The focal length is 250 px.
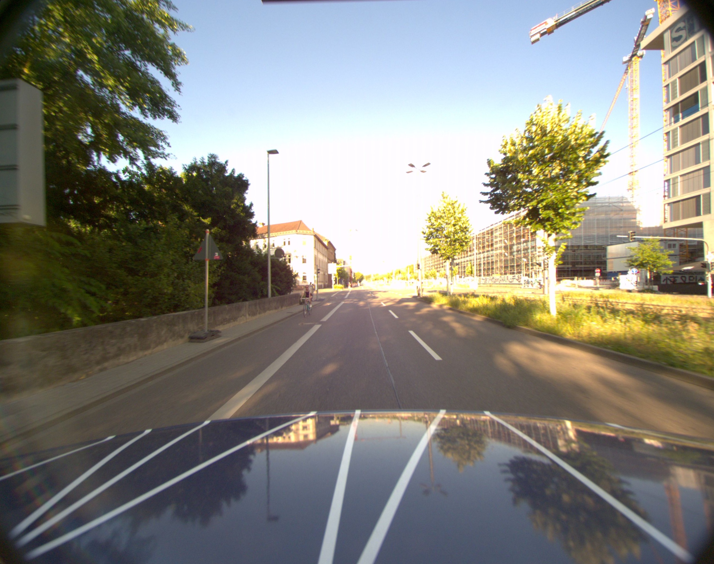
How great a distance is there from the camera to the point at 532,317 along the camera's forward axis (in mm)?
7737

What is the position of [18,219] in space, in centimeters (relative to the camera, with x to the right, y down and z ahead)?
(-447, -86, 329)

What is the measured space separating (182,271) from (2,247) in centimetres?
339

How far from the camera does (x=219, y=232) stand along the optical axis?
11.8 metres

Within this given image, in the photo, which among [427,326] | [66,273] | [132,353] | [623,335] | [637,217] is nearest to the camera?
[132,353]

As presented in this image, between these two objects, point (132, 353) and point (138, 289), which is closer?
point (132, 353)

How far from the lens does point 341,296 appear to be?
1191 inches

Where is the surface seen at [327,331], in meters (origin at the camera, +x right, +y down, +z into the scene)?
(-1.09, 1.65, 8.85)

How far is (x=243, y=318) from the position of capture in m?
9.60

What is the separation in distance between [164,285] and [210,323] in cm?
157

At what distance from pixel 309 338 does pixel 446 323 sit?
5.10 m

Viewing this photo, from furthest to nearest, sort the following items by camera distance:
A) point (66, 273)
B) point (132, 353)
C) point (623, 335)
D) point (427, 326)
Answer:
point (427, 326)
point (66, 273)
point (623, 335)
point (132, 353)

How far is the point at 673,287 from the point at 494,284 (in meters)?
41.4

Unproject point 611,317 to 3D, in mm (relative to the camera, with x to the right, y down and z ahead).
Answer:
(7874, 1022, 7807)

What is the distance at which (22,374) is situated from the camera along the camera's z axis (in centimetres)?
336

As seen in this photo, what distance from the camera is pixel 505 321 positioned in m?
7.86

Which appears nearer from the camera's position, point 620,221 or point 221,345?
point 221,345

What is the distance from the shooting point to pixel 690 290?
26.1m

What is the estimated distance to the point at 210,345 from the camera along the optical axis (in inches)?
268

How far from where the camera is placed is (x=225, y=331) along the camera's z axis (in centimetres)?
775

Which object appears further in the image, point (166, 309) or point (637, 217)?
point (637, 217)

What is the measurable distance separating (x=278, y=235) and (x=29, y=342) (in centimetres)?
5284

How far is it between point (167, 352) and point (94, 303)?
1825 millimetres
